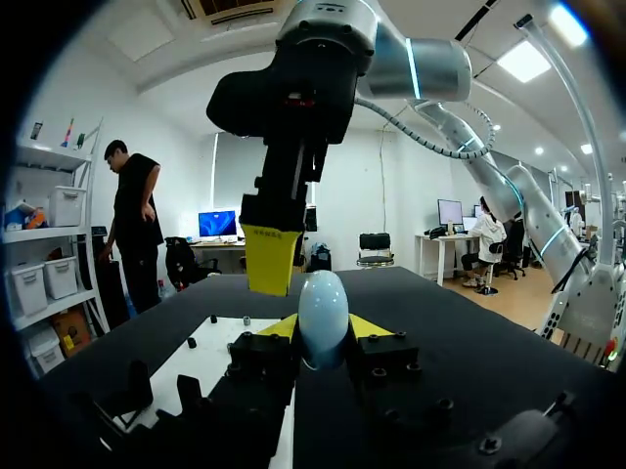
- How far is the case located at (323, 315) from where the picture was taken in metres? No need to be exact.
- 0.1m
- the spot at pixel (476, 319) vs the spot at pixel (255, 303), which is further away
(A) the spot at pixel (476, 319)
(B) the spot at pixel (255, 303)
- (B) the spot at pixel (255, 303)
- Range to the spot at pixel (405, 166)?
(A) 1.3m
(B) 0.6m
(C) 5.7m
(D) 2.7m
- (D) 2.7m
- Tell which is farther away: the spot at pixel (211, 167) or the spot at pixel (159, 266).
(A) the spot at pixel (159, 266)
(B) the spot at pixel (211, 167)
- (B) the spot at pixel (211, 167)
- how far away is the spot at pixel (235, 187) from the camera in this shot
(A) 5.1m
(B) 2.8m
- (B) 2.8m
